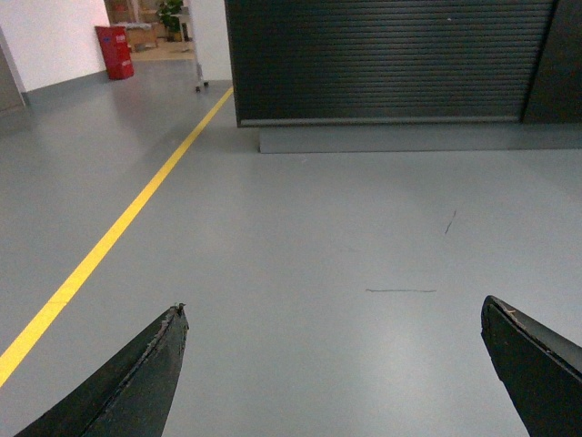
> Which lies at a shorter distance from the camera: the spot at pixel (389, 400) or the spot at pixel (371, 39)?
The spot at pixel (389, 400)
> distance camera the spot at pixel (366, 36)
[centimetres]
148 cm
> Range to the spot at pixel (179, 350) (centimetres)?
10 cm
> Report the depth value at the spot at pixel (410, 20). [centimetres]
145 cm
> What's the range from the camera to the spot at pixel (334, 43) (centimetres)?
149 cm
> What distance is the spot at pixel (485, 49) from the camera at (centimetres)?
151 cm
